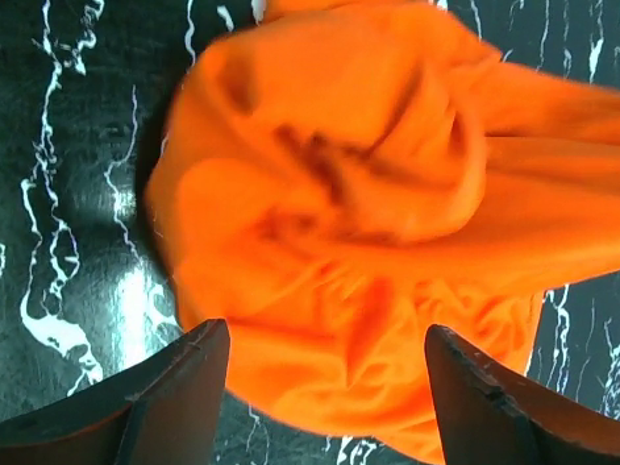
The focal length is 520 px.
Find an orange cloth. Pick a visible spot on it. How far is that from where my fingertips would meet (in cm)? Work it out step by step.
Where the fingertips would meet: pixel (327, 335), depth ≈ 14.9 cm
Orange cloth: pixel (367, 181), depth ≈ 24.5 cm
Ahead = object depth - fingertip depth = 24.5 - 14.9 = 9.6 cm
Right of the fingertips ≈ 1.8 cm
Down from the fingertips ≈ -6.1 cm
Total distance = sqrt(ahead^2 + right^2 + down^2) = sqrt(9.6^2 + 1.8^2 + (-6.1)^2) = 11.5 cm
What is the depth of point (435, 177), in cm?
25.4
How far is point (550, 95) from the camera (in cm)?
33.2
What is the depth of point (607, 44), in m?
0.42
